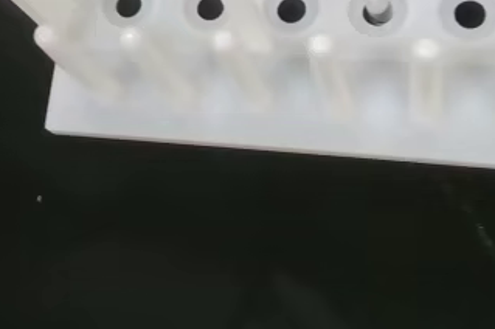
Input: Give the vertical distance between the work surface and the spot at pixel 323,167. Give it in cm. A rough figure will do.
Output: 0 cm.
